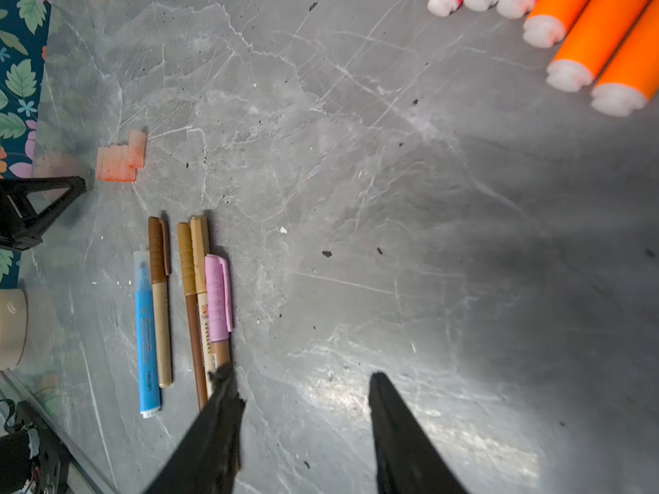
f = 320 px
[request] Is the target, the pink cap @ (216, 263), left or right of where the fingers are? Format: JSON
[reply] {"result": "left"}
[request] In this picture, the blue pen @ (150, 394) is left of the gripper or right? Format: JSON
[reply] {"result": "left"}
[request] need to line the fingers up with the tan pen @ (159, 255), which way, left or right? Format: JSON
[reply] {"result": "left"}
